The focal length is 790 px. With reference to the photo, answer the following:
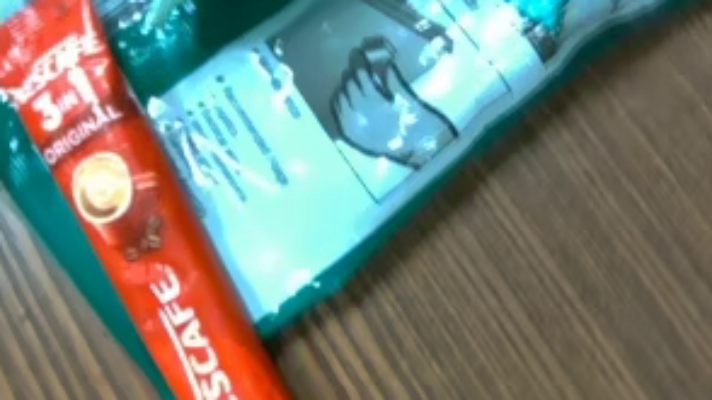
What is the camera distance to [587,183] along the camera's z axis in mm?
188

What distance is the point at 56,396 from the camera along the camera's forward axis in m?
0.21

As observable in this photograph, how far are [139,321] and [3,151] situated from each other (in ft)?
0.19

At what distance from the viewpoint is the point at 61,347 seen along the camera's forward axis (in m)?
0.21

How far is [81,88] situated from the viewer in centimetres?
18.6

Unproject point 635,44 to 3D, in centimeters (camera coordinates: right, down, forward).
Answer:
(6.5, -3.6, 18.8)

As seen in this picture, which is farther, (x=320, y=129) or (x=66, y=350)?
(x=66, y=350)

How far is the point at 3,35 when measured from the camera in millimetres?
195

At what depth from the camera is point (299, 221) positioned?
18.3 cm

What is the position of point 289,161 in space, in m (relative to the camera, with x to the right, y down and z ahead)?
(-0.016, -0.009, 0.184)

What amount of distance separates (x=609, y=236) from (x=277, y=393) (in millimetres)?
85

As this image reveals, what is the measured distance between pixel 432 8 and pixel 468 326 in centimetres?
7.5

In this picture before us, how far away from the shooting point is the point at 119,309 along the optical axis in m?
0.19

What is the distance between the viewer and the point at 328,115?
18.3 cm

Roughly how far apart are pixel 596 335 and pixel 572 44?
0.219 feet

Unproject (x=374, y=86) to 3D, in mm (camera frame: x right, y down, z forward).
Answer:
(4, -26, 180)

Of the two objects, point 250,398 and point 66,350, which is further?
point 66,350

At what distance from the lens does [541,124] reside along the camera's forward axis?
19.0 cm

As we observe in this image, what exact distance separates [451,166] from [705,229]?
0.06 metres
